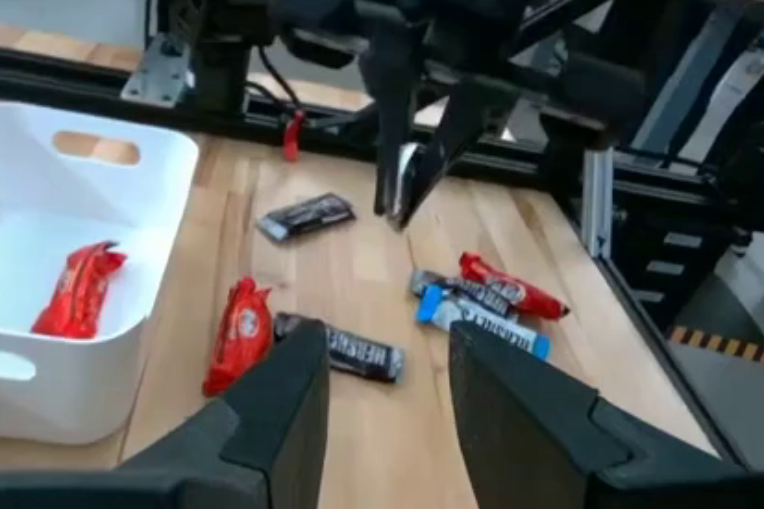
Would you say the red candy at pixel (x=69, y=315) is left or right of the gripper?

Left

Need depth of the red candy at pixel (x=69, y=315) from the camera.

32.7 cm

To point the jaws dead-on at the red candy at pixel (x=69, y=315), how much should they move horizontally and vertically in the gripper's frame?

Left: 15.7 cm, then down: 9.5 cm

